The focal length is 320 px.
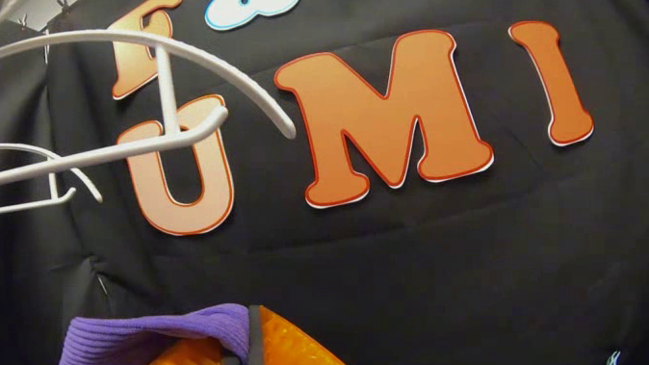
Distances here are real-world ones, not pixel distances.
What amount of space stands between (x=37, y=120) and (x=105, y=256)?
570 mm

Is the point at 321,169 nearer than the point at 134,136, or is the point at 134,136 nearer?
the point at 321,169

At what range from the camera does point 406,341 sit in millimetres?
563

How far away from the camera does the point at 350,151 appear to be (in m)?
0.57

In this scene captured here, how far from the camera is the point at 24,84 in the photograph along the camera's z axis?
0.61 meters

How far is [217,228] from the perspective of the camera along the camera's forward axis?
63.7cm

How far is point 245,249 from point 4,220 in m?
0.69

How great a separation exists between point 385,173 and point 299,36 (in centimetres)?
36.6

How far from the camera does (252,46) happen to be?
2.003ft

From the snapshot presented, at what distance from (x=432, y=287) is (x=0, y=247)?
1060 mm

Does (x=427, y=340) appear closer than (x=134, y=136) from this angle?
Yes

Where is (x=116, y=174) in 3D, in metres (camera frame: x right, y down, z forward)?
(-0.575, -0.023, 0.716)

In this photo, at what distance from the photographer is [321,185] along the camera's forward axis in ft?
1.92

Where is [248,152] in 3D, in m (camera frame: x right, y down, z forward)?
(-0.154, -0.070, 0.617)

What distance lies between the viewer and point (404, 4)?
549 millimetres

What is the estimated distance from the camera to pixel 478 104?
0.53 meters

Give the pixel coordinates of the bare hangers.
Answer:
(4, 142)
